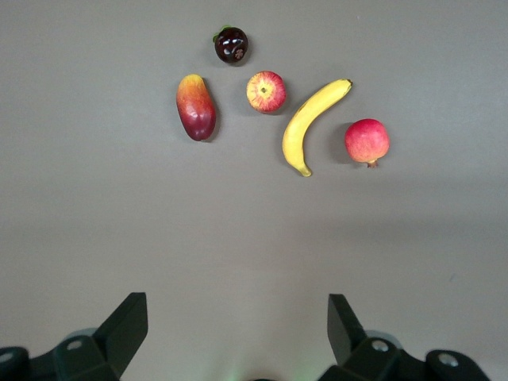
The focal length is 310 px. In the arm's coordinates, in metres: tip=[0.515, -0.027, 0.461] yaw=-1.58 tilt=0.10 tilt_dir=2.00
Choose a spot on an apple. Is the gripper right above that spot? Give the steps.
Apple: at (265, 86)
Going straight down, the gripper lands at: (272, 194)
Gap right in the picture: about -0.007 m
Gap up in the picture: about 0.197 m
Picture right, in the arm's axes = (cos(yaw), sin(yaw)) = (cos(-1.58), sin(-1.58)) = (-0.009, -1.000)
Picture up, in the arm's axes = (-sin(yaw), cos(yaw)) = (1.000, -0.009)
Move = gap right * picture right + gap up * picture up = -0.007 * (-0.009, -1.000) + 0.197 * (1.000, -0.009) = (0.197, 0.005) m
Goal = tip + move = (0.515, -0.027) + (0.197, 0.005) = (0.712, -0.022) m
Length of the move = sqrt(0.197^2 + 0.005^2) = 0.197 m
Lined up (within 0.02 m)? 0.197 >= 0.02, so no
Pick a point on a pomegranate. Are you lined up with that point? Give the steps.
Pomegranate: at (366, 138)
Going straight down, the gripper lands at: (272, 194)
Gap right in the picture: about 0.164 m
Gap up in the picture: about 0.106 m
Picture right, in the arm's axes = (cos(yaw), sin(yaw)) = (cos(-1.58), sin(-1.58)) = (-0.009, -1.000)
Picture up, in the arm's axes = (-sin(yaw), cos(yaw)) = (1.000, -0.009)
Move = gap right * picture right + gap up * picture up = 0.164 * (-0.009, -1.000) + 0.106 * (1.000, -0.009) = (0.105, -0.165) m
Goal = tip + move = (0.515, -0.027) + (0.105, -0.165) = (0.620, -0.192) m
Length of the move = sqrt(0.105^2 + (-0.165)^2) = 0.196 m
Lined up (within 0.02 m)? 0.196 >= 0.02, so no
